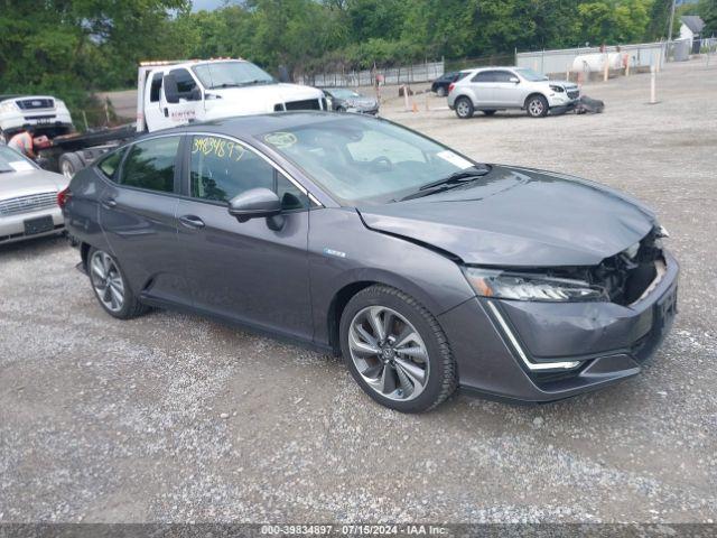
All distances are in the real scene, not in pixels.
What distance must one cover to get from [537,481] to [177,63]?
12435 mm

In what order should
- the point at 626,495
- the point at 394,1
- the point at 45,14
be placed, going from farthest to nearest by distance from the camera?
the point at 394,1
the point at 45,14
the point at 626,495

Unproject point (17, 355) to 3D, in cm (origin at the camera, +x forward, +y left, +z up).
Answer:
(486, 261, -67)

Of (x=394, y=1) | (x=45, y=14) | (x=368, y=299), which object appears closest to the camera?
(x=368, y=299)

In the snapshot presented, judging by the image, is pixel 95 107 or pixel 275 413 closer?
pixel 275 413

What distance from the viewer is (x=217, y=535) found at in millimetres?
2785

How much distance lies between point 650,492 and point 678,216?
505 centimetres

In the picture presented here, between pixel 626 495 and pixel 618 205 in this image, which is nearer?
pixel 626 495

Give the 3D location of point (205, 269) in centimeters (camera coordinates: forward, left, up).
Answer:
(429, 103, 0)

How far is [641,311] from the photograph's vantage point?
123 inches

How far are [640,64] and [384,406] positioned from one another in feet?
146

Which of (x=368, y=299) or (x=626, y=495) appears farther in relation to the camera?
(x=368, y=299)

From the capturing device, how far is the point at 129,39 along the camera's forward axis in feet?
84.5

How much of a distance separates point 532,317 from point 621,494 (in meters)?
0.86

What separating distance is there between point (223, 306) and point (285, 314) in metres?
0.60

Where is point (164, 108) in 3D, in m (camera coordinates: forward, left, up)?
(12.63, 3.87, 3.20)

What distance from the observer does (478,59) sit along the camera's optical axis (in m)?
54.4

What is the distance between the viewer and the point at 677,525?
2588mm

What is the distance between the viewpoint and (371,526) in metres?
2.76

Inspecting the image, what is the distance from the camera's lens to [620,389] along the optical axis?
11.8 ft

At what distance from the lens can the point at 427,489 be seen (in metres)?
2.95

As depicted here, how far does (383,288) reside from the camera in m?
3.37

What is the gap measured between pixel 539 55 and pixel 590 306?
47.1 m
